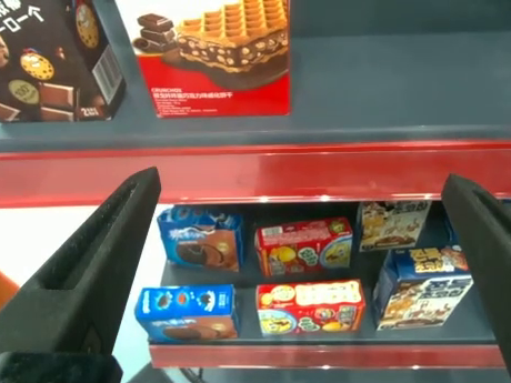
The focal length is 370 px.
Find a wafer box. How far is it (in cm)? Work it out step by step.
Location: (209, 43)
Endpoints: (137, 58), (288, 58)
Span in pixels = 288 - 137 = 151 px
Actual span: about 9.4 cm
Depth = focal length * actual span / span in pixels = 370 * 9.4 / 151 = 23.0 cm
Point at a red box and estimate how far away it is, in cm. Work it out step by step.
Location: (300, 306)
Endpoints: (258, 310), (364, 304)
Span in pixels = sqrt((364 - 258)^2 + (310 - 304)^2) = 106 px
Actual span: about 14.5 cm
Depth = focal length * actual span / span in pixels = 370 * 14.5 / 106 = 50.6 cm
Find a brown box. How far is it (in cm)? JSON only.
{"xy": [26, 49], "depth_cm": 22.0}
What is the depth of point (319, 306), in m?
0.50
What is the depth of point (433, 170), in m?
0.24
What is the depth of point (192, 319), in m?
0.50
